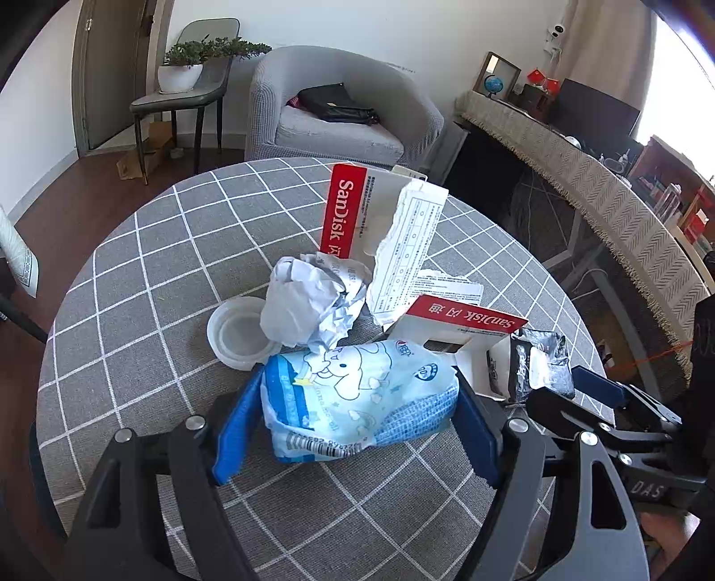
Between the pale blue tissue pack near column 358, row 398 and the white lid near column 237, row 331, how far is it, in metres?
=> 0.078 metres
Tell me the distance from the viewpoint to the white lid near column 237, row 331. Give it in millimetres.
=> 138 millimetres
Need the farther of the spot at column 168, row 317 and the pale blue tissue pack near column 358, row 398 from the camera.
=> The spot at column 168, row 317
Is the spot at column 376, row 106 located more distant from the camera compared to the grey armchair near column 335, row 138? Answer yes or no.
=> Yes
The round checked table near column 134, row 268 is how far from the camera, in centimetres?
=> 14.0 centimetres
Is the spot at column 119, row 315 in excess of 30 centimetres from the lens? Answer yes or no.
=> No
